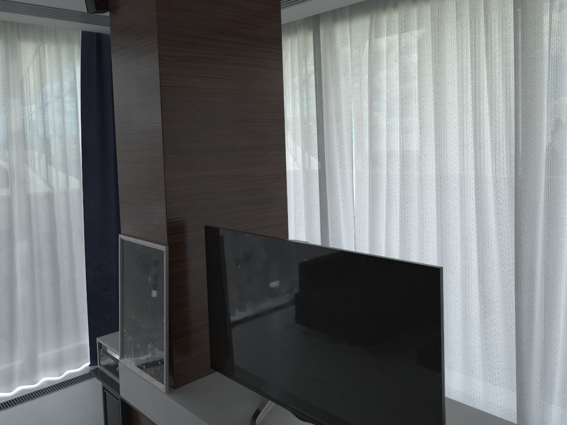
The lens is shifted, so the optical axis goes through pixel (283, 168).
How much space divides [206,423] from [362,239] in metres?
1.69

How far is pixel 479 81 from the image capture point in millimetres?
2685

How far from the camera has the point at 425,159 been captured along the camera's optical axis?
299cm

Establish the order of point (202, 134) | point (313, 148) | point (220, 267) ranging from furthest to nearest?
point (313, 148), point (202, 134), point (220, 267)

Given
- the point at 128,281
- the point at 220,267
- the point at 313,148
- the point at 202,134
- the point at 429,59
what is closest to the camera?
the point at 220,267

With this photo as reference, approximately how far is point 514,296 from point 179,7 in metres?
2.29

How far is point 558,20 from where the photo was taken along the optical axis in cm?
233

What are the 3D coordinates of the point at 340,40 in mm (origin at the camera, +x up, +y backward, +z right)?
(894, -3393, 394)

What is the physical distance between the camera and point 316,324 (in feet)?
6.04

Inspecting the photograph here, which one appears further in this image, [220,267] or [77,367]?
[77,367]

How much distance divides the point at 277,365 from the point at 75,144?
245 centimetres

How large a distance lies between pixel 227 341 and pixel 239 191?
0.76 m

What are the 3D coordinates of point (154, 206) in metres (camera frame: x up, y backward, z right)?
(-0.18, -2.39, -0.63)

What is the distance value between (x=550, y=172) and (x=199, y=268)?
179 centimetres

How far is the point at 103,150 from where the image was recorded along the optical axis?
3799mm

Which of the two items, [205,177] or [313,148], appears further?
[313,148]

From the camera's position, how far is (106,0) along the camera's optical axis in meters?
2.65

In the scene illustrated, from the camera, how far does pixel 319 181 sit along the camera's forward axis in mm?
3608

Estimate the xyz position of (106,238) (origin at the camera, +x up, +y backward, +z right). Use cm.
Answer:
(-54, -381, -138)

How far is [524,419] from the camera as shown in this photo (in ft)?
8.61

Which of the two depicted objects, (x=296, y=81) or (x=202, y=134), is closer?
(x=202, y=134)

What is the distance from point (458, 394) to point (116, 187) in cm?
285

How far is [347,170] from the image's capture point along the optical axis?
3.45 m
